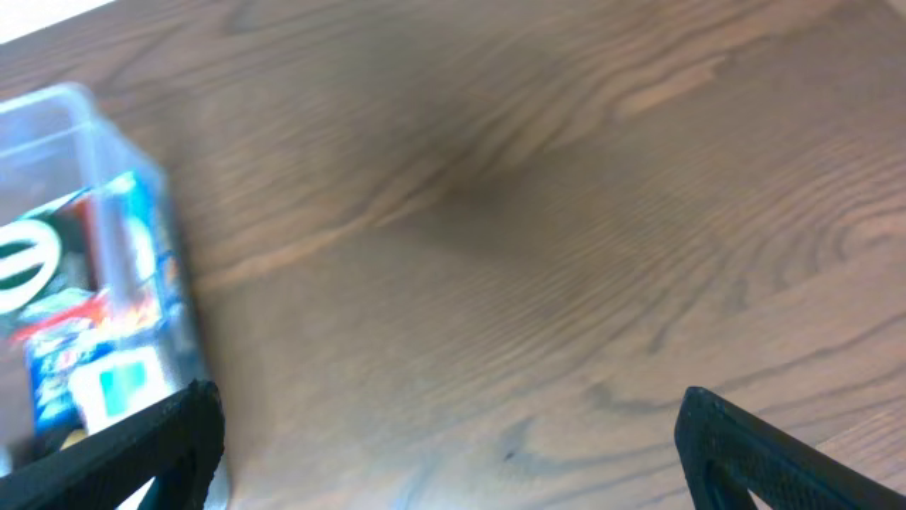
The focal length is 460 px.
What lateral correction lines the TCP up with the container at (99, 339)? No need to be exact. Answer: 24 cm to the left
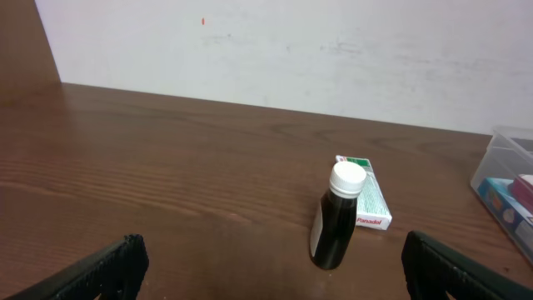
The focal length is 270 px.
What lateral correction lines the TCP up with the box at (500, 182)? No need to be exact. Answer: 32 cm to the right
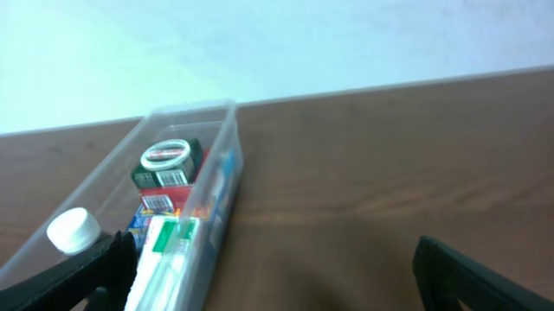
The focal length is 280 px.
What lateral correction lines the TCP up with the dark green Zam-Buk box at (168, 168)? No need to be exact. Answer: 11 cm to the left
